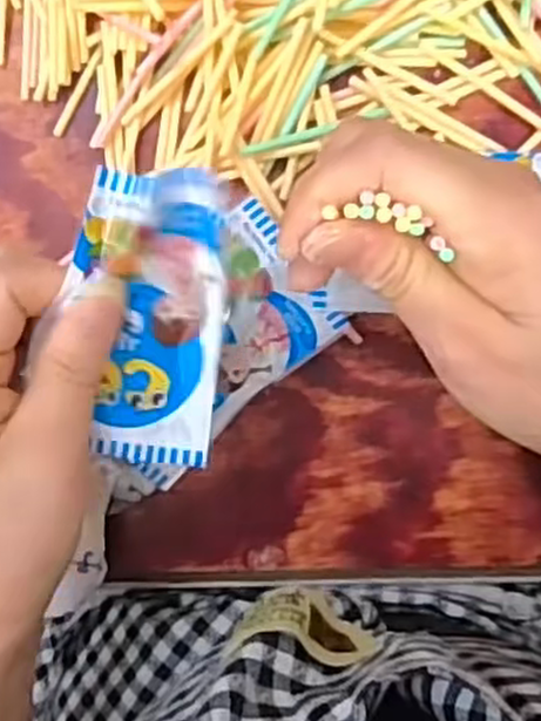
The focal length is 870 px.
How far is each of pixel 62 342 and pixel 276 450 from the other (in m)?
0.15

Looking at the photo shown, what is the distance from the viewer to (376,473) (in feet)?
1.29

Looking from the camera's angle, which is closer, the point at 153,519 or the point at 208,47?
the point at 208,47

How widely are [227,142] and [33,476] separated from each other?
0.544 feet

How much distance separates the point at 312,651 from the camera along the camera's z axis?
0.976ft

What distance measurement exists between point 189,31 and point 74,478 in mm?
196

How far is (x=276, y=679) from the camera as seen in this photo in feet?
0.94

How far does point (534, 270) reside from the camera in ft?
0.79

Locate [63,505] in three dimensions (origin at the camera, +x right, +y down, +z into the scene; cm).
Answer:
(-6.6, 4.6, 27.3)

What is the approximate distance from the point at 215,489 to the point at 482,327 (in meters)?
0.18

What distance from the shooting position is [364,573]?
401mm

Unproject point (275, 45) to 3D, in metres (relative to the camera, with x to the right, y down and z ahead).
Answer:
(0.002, -0.129, 0.353)

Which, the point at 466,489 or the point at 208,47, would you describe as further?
the point at 466,489

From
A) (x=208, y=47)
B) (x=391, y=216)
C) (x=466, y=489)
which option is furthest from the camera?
(x=466, y=489)

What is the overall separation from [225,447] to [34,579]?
13.3 cm

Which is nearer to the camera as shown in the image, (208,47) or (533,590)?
(208,47)

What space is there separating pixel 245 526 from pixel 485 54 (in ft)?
0.74

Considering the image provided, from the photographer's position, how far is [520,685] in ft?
0.95

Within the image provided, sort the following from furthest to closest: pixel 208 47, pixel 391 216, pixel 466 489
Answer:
1. pixel 466 489
2. pixel 208 47
3. pixel 391 216

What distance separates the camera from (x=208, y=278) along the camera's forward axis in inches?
11.38

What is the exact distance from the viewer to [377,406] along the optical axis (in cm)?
39.0

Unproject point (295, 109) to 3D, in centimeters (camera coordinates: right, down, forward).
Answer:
(1.0, -10.5, 36.3)

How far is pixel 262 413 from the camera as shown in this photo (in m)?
0.39
